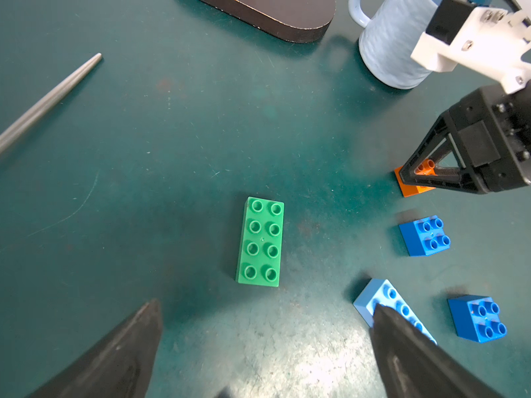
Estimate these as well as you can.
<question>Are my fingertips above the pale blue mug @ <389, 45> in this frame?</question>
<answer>No.</answer>
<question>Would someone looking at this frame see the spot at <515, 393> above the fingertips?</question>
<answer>No.</answer>
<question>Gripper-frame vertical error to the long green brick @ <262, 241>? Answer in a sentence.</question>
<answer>For the arm to point straight at the long green brick @ <262, 241>, its up/down shift in the gripper's frame is 0.9 inches down.</answer>
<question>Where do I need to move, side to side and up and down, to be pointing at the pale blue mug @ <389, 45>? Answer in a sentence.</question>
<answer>For the TCP to aim directly at the pale blue mug @ <389, 45>, the required in-plane correction is 5.6 inches right and 4.5 inches up.</answer>
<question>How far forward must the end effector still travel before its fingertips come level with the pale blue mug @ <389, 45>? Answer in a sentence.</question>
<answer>The fingertips would come level with the pale blue mug @ <389, 45> after a forward move of 9.4 inches.</answer>
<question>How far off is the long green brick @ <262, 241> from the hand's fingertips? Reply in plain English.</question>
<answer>Straight-line range from the fingertips to the long green brick @ <262, 241>: 3.3 inches.</answer>
